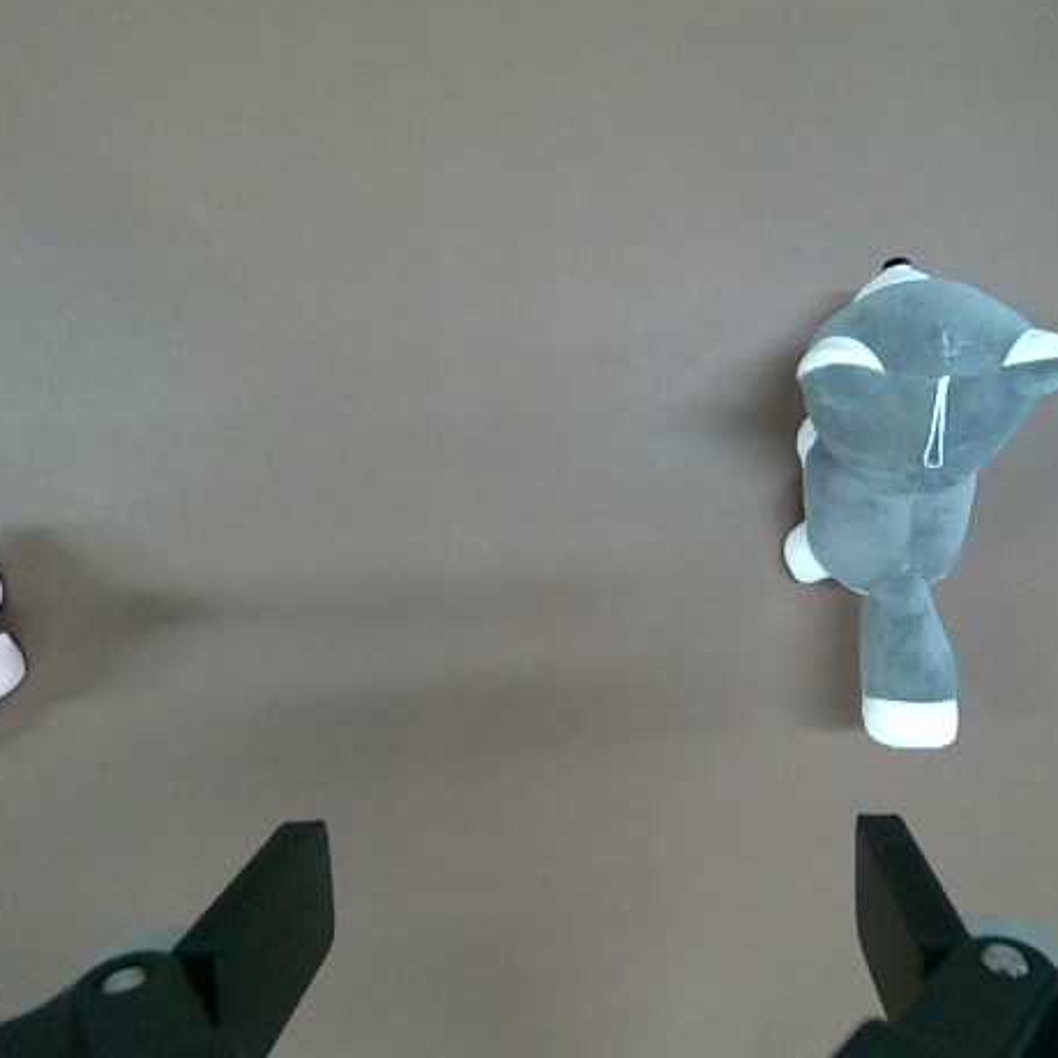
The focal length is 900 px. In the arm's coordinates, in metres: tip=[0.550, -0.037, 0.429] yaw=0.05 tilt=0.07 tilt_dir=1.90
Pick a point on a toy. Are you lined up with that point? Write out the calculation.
Toy: pixel (927, 372)
Going straight down, the gripper lands at: (644, 567)
Offset right in the image ≈ 0.142 m
Offset up in the image ≈ 0.111 m
Image right, in the arm's axes = (cos(yaw), sin(yaw)) = (cos(0.05), sin(0.05)) = (0.999, 0.050)
Image up, in the arm's axes = (-sin(yaw), cos(yaw)) = (-0.050, 0.999)
Move = offset right · image right + offset up · image up = 0.142 · (0.999, 0.050) + 0.111 · (-0.050, 0.999) = (0.136, 0.118) m
Target = tip + move = (0.550, -0.037) + (0.136, 0.118) = (0.686, 0.081) m
Distance to move = √(0.136² + 0.118²) = 0.180 m
Lined up (within 0.02 m)? 0.180 ≥ 0.02, so no
